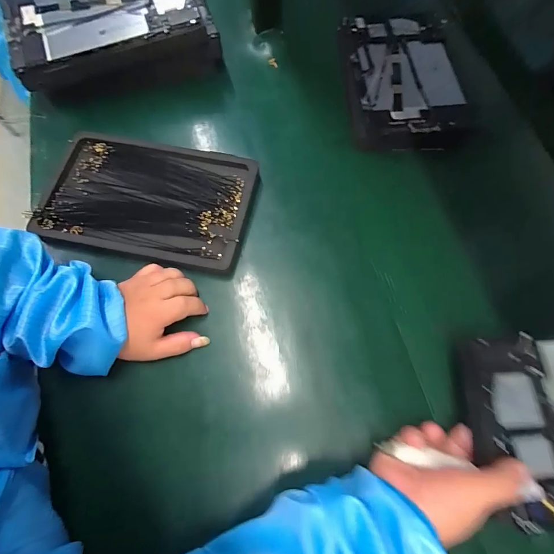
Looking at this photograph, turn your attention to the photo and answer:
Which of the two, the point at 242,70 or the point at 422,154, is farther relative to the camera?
the point at 242,70

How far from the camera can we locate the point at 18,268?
0.31 metres

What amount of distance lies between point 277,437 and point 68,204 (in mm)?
366

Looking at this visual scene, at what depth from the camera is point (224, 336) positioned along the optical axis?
369mm

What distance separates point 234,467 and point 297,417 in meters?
0.08

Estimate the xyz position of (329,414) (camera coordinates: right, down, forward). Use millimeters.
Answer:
(53, 140, 341)

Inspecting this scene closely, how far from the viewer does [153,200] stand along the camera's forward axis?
416 millimetres

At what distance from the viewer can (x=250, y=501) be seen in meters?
0.30

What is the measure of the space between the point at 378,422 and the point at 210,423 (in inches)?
6.60

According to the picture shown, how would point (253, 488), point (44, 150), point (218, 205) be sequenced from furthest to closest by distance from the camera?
point (44, 150), point (218, 205), point (253, 488)

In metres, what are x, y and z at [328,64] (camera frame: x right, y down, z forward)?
(0.073, -0.304, 0.483)

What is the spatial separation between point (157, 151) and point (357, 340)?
1.134ft

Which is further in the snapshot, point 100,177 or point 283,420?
point 100,177

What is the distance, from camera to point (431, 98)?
1.502 feet

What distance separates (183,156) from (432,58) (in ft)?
1.26

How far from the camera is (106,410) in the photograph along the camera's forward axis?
33.4 cm

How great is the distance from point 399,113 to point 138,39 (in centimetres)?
35.7

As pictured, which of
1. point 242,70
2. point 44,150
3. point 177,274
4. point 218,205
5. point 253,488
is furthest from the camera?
point 242,70

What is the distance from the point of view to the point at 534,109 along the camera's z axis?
514 mm

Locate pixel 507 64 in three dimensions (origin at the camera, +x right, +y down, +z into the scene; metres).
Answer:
(0.361, -0.333, 0.528)

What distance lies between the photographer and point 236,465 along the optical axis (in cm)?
32.3

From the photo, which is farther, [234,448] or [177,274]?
[177,274]

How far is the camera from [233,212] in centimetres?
40.8
